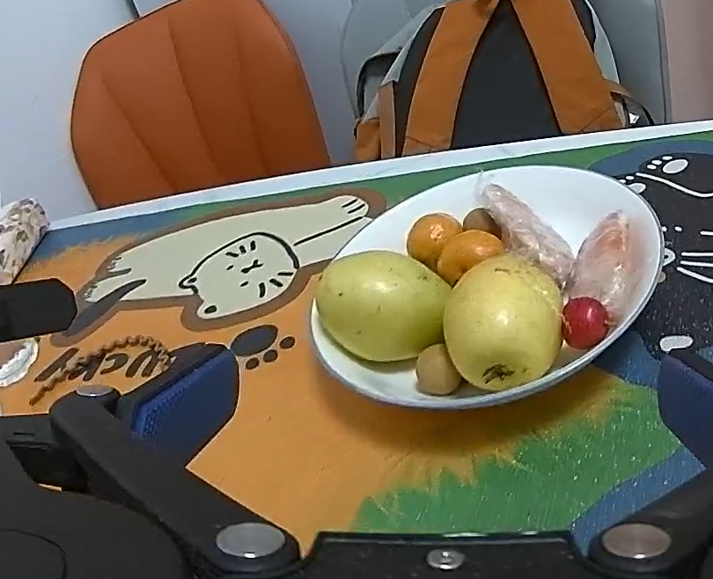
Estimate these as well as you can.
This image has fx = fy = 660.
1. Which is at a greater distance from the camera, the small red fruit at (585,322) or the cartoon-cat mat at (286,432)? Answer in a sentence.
Checking the small red fruit at (585,322) against the cartoon-cat mat at (286,432), the farther from the camera turns out to be the cartoon-cat mat.
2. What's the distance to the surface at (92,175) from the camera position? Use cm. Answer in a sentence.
The surface at (92,175) sits 119.4 cm from the camera.
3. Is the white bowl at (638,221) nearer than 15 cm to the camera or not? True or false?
False.
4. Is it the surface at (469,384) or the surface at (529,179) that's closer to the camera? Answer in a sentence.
From the camera's viewpoint, the closer of the surface at (469,384) and the surface at (529,179) is the surface at (469,384).
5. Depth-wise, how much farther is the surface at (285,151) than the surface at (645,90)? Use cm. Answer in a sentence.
The offset in depth of the surface at (285,151) relative to the surface at (645,90) is 48.4 cm.
